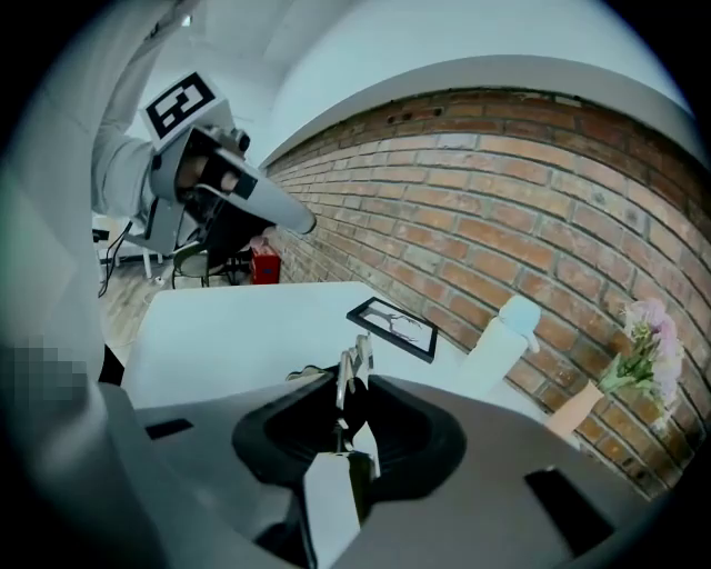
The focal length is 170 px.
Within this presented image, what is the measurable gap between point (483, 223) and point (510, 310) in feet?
0.667

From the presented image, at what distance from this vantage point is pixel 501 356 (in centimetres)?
22.3

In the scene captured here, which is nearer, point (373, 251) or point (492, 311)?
point (492, 311)

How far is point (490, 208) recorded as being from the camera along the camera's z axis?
295 millimetres

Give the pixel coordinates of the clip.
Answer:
[356,367]

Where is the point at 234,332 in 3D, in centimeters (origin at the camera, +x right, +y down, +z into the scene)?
(-19.6, 7.4, 23.6)

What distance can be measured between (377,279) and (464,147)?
1.532ft

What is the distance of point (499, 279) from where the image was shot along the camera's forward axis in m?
0.296

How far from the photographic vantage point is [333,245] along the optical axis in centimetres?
74.9

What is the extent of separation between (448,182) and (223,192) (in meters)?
0.472

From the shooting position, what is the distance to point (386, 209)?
0.517 m

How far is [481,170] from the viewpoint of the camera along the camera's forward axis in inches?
11.54

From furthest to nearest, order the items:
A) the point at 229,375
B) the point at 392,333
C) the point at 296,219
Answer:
the point at 392,333 > the point at 229,375 > the point at 296,219

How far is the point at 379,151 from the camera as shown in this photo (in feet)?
1.693

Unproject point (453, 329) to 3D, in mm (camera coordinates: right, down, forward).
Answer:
(245, 104, 377)

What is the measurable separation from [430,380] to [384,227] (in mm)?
452

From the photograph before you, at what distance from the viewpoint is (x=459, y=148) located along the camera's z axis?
31.9cm

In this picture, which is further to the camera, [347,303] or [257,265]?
[257,265]
